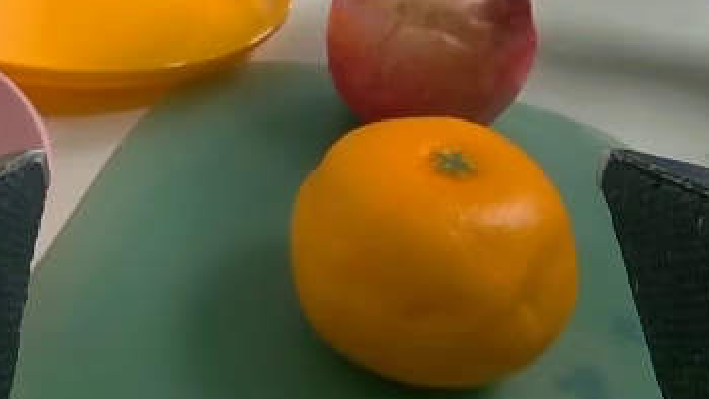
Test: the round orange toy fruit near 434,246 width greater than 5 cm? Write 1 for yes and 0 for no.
1
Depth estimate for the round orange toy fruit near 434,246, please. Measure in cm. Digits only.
18.5
